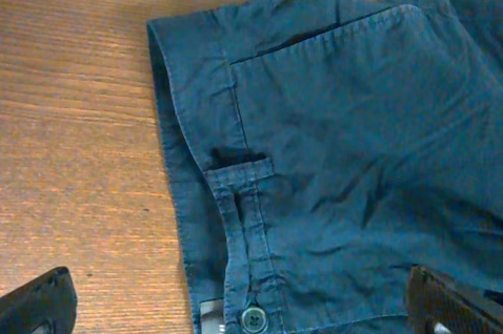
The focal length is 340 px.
Measured across, the button comes to 1.7 cm.
The depth of the button is 21.8 cm.
